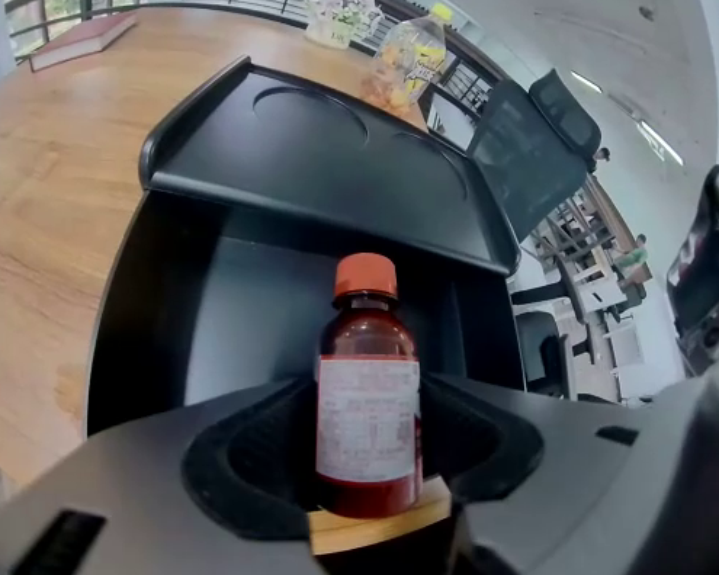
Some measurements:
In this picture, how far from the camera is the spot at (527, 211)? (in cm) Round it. ~69 cm
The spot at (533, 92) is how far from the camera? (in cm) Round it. ~41 cm
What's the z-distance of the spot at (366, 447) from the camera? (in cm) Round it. ~7 cm
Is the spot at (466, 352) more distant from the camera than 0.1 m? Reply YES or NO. YES
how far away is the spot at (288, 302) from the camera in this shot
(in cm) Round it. ~13 cm
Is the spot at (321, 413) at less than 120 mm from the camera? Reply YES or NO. YES
